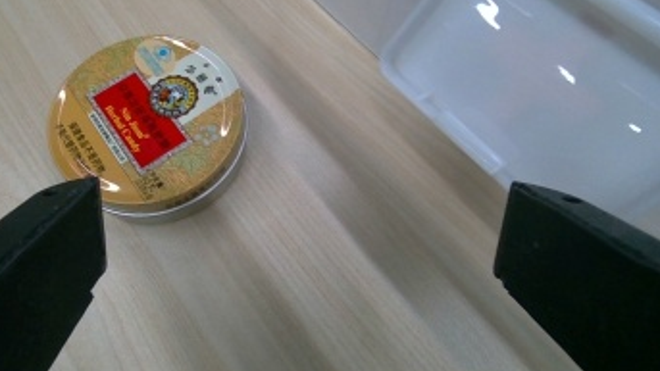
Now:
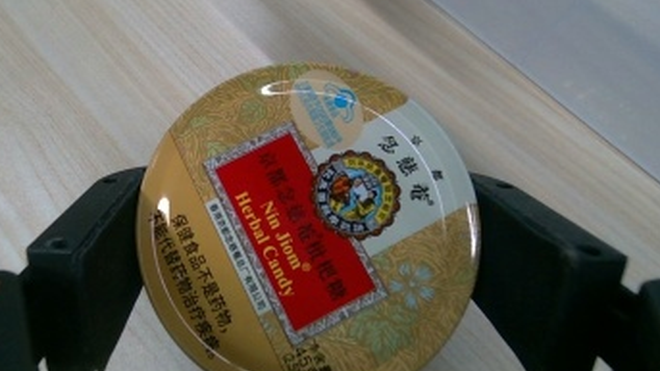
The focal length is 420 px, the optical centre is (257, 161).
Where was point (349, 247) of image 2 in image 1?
moved
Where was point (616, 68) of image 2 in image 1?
out of view
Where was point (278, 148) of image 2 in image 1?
moved
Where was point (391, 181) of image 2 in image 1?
moved
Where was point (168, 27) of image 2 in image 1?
[257, 200]
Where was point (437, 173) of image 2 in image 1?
moved
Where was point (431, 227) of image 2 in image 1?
moved
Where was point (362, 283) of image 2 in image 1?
moved
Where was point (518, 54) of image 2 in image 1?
hidden
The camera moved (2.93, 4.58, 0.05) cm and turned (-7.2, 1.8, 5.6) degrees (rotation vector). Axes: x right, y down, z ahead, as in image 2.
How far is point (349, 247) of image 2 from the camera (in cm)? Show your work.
In image 1: it moved, so can't triangulate
Estimated depth ≈ 7.7 cm
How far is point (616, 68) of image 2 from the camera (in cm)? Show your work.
In image 1: out of view, so can't triangulate
Estimated depth ≈ 14.8 cm
